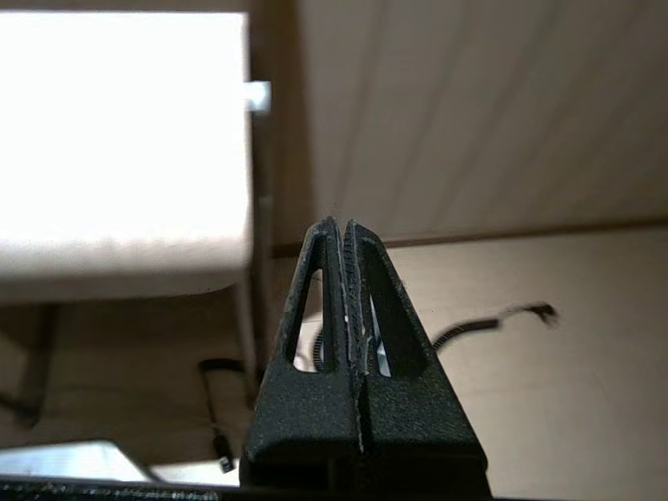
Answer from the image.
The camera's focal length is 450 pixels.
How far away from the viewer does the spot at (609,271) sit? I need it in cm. 118.0 centimetres
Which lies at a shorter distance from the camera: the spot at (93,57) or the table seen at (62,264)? the table seen at (62,264)
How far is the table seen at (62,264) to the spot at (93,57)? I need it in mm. 166 millimetres
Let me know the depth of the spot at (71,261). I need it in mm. 228 millimetres
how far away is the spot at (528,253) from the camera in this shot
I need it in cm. 119.8 centimetres
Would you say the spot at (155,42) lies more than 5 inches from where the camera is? yes
